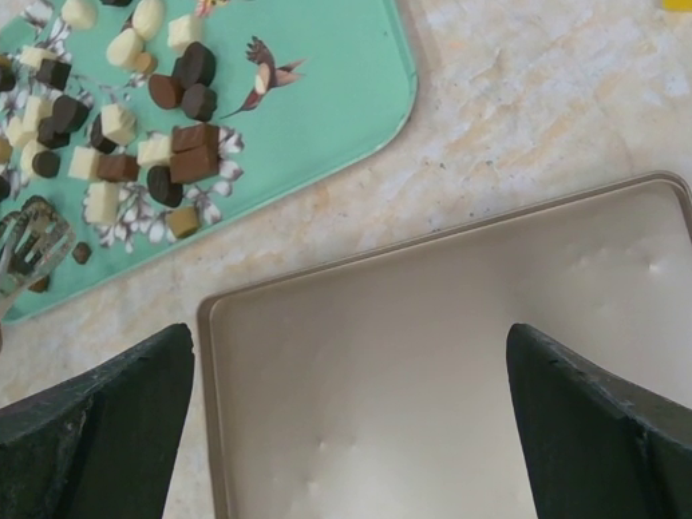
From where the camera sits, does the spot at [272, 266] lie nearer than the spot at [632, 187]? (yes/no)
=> No.
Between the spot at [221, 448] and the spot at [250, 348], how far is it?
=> 2.9 inches.
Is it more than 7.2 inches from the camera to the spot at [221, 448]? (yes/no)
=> Yes.
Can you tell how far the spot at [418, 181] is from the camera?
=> 14.4 inches.
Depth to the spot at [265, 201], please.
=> 16.1 inches.
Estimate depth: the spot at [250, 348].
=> 16.1 inches.
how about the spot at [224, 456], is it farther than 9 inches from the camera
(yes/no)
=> Yes.
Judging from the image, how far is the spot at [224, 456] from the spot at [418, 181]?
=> 9.1 inches.
